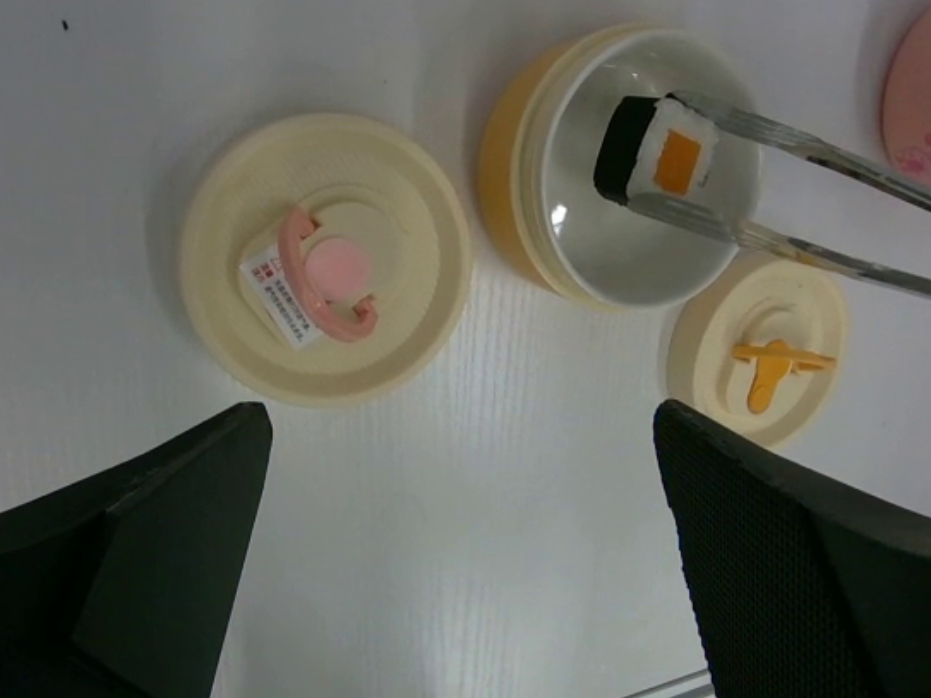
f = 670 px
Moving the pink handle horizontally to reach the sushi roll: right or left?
right

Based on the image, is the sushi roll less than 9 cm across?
yes

